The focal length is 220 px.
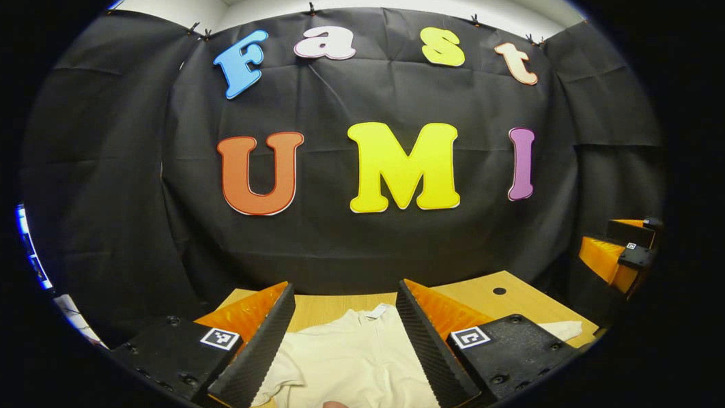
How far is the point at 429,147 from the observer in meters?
0.605

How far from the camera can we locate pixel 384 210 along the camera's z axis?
24.64 inches

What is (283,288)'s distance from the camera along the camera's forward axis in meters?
0.130

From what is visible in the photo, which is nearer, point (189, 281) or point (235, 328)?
point (235, 328)

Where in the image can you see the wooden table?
[522, 298]

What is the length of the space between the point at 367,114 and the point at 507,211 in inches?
24.20

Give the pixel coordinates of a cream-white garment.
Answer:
[351, 366]

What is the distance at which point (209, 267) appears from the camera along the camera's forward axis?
2.215 feet

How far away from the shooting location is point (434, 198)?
2.051 ft

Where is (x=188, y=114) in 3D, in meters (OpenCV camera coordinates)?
(-0.652, -0.372, 0.557)

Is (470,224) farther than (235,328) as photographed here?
Yes

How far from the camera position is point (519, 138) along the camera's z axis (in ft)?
2.043

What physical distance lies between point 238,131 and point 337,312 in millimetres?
732

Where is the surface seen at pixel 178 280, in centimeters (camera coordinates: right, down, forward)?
(-73.4, 37.2, 59.6)

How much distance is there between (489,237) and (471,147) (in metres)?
0.358

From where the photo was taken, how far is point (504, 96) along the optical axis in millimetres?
606

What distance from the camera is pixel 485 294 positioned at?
2.002 feet

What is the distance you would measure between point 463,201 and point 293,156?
0.547 meters

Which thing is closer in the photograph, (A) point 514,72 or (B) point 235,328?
(B) point 235,328
